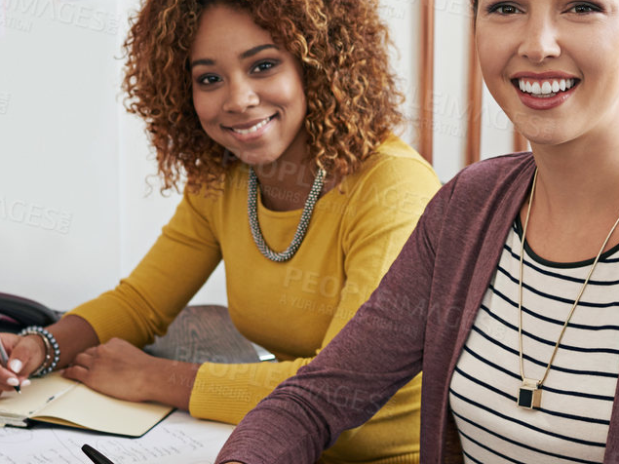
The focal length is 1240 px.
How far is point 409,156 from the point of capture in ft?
6.23

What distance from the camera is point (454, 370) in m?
1.41

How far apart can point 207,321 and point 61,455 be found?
0.77m

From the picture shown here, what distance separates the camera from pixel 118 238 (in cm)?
241

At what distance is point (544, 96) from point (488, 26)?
0.12 m

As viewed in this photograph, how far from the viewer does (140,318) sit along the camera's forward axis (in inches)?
77.7

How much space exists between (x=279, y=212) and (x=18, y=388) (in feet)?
1.55

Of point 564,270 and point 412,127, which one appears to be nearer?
point 564,270

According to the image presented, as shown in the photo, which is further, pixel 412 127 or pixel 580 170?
pixel 412 127

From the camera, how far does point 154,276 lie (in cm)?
200

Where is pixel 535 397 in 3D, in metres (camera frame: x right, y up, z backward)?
(0.24, -0.18, -1.33)

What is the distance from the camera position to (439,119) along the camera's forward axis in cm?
249

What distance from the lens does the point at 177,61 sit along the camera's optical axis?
192 cm

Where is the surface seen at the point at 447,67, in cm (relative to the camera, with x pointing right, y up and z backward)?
(28, 33, -248)

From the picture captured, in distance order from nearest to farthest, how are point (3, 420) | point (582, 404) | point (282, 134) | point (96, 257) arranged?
point (582, 404) < point (3, 420) < point (282, 134) < point (96, 257)

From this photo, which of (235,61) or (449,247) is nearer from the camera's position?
(449,247)

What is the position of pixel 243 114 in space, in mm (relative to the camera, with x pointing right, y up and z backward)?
(-97, 173, -1827)

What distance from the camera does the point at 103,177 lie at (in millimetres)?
2378

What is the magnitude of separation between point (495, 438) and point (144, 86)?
90 centimetres

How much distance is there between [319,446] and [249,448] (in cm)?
12

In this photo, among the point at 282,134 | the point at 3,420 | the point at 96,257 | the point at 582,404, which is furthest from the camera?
the point at 96,257

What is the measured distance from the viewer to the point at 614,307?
1310 millimetres

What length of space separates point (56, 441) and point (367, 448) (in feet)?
1.36
